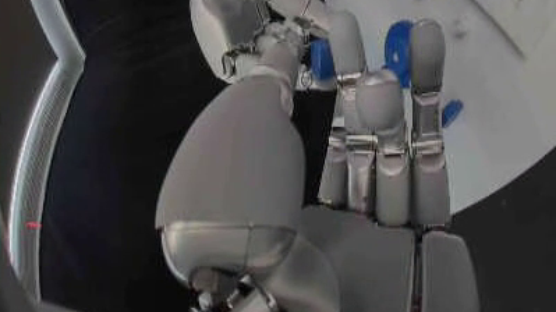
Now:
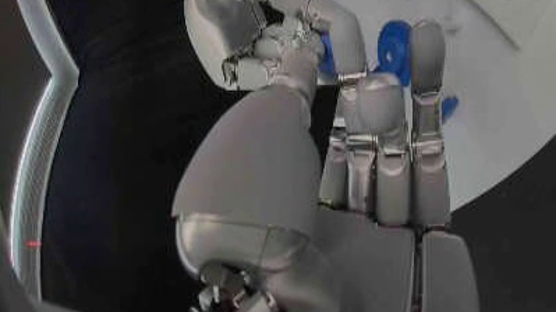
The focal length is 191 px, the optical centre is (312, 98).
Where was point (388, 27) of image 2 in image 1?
[395, 27]
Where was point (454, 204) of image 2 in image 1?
[456, 206]
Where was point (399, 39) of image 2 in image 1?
[405, 40]
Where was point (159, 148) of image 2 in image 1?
[163, 135]
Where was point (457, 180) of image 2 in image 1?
[458, 183]
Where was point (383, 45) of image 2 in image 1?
[390, 45]
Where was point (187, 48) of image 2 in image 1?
[194, 37]
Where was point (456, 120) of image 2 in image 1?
[459, 124]
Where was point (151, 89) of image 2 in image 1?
[157, 77]
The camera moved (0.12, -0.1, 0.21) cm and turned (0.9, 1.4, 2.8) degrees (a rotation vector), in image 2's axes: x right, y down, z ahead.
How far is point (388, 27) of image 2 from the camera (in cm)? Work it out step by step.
In image 1: (395, 27)
Lens distortion: too large to triangulate
Depth by eye ≈ 19.1 cm
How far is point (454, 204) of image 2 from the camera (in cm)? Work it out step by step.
In image 1: (456, 206)
Lens distortion: too large to triangulate
Depth by eye ≈ 15.8 cm
